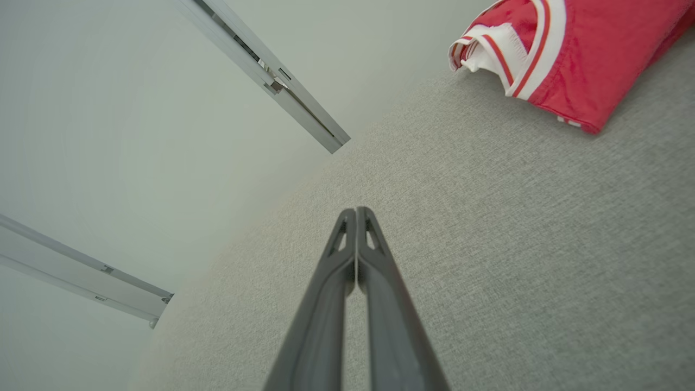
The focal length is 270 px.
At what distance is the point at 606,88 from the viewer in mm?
156

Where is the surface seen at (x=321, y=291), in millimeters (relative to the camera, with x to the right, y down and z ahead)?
(-7, 25, 68)

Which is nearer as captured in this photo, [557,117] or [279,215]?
[557,117]

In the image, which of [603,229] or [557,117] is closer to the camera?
[603,229]

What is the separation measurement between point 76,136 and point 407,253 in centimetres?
94.6

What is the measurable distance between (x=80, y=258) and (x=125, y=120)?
26.56 inches

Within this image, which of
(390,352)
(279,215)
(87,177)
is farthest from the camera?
(87,177)

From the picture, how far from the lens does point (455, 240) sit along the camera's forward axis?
18.9 centimetres

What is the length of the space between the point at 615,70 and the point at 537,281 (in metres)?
0.138

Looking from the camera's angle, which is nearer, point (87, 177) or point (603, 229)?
point (603, 229)

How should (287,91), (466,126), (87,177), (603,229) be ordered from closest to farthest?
1. (603,229)
2. (466,126)
3. (287,91)
4. (87,177)

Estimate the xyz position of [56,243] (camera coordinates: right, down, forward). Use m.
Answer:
(-1.059, 0.183, 0.925)

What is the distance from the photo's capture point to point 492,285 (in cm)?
15.6

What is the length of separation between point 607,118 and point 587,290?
0.108 m

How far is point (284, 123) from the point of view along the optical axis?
2.363 ft

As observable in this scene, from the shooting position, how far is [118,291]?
1024 millimetres

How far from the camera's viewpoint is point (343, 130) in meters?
0.739

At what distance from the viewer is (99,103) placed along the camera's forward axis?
0.653 meters

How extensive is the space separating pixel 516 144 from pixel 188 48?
69.5 centimetres

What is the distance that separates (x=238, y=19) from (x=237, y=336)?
0.616 m

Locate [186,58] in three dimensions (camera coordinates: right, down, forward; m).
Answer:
(-0.372, -0.313, 0.610)

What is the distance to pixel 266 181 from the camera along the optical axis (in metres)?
0.822

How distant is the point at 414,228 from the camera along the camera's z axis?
218mm
